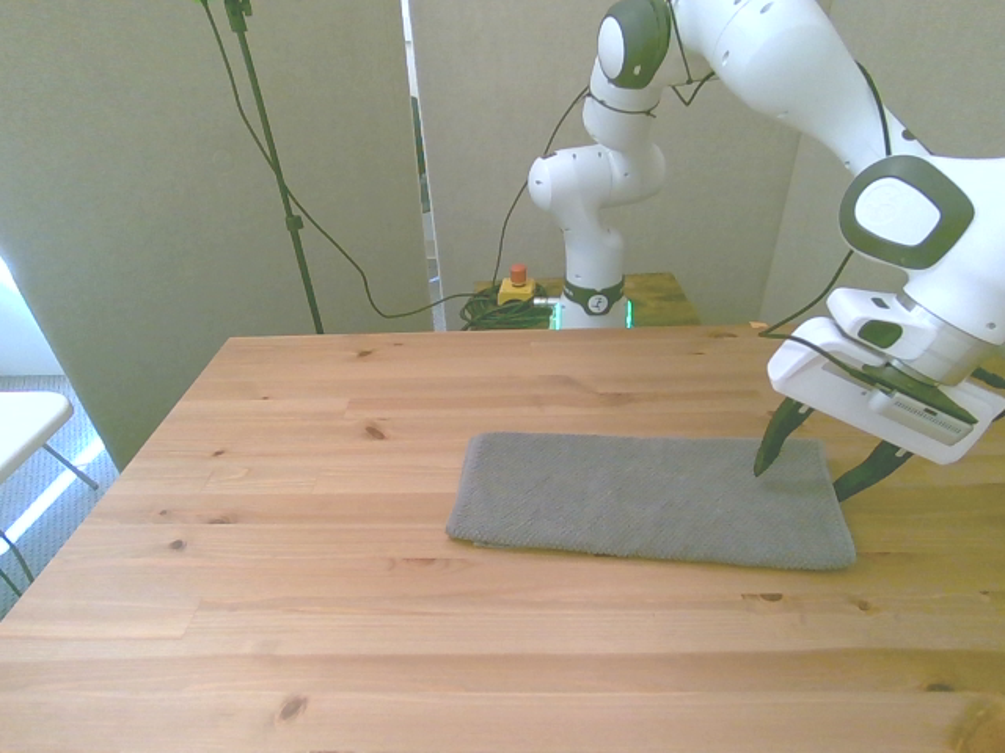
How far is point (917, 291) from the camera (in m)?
0.519
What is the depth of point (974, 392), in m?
0.543
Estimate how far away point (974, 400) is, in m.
0.546
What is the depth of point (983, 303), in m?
0.485
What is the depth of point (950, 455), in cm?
57.6
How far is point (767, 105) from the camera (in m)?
0.650
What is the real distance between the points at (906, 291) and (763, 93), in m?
0.257
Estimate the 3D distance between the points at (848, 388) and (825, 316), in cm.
7.0
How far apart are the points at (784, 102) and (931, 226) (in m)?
0.226
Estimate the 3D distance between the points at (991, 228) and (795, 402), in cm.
20.4
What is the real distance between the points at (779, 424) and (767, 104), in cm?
33.8
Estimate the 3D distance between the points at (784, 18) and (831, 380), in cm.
35.7
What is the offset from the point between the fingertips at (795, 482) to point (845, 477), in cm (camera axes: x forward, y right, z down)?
-0.8, 4.8, -0.6
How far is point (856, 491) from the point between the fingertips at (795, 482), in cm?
5.7
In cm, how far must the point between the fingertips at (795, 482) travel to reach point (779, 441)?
6.4
